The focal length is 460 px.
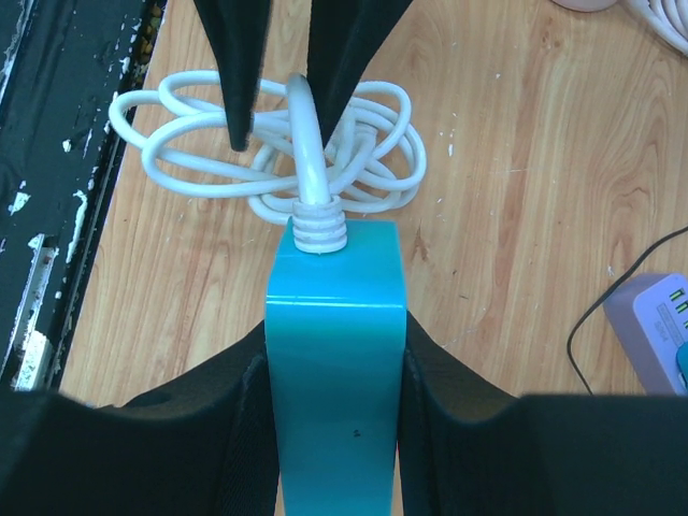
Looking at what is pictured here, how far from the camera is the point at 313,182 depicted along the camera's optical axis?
111 millimetres

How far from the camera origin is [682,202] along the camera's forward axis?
352mm

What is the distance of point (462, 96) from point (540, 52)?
7.5cm

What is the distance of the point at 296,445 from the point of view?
0.384ft

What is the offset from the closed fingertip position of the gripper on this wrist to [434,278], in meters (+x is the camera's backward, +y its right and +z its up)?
(-0.171, 0.064, 0.004)

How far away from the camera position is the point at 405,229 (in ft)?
1.05

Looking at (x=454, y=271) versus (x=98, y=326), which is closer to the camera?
(x=98, y=326)

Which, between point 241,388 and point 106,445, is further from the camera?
point 241,388

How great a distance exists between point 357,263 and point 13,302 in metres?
0.27

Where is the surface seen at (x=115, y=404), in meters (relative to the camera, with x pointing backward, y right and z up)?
(-0.293, -0.142, -0.092)

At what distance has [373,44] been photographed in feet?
0.42

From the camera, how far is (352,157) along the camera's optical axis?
0.703 feet

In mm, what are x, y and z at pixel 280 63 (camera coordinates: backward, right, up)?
(-317, -43, 133)

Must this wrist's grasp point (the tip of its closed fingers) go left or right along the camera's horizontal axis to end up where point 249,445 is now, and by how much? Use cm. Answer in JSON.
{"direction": "left", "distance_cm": 1.8}

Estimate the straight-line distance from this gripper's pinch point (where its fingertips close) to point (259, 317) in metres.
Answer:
0.16

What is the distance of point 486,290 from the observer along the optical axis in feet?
1.06

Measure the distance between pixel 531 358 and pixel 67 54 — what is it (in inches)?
14.59

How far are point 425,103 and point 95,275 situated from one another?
0.811ft

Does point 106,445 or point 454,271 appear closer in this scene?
point 106,445

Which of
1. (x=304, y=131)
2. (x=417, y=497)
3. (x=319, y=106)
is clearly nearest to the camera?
(x=417, y=497)

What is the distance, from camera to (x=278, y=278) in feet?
0.34

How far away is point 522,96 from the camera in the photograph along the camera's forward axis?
34.0 centimetres

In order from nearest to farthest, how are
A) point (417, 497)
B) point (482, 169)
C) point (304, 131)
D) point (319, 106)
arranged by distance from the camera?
point (417, 497) < point (304, 131) < point (319, 106) < point (482, 169)

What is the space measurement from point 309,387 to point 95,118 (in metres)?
0.27

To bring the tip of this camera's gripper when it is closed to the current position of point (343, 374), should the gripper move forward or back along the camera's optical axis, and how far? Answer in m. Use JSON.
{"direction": "back", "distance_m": 0.044}

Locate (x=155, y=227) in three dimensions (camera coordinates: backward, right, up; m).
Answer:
(-0.297, -0.119, 0.019)

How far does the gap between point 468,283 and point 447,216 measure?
4.9 cm
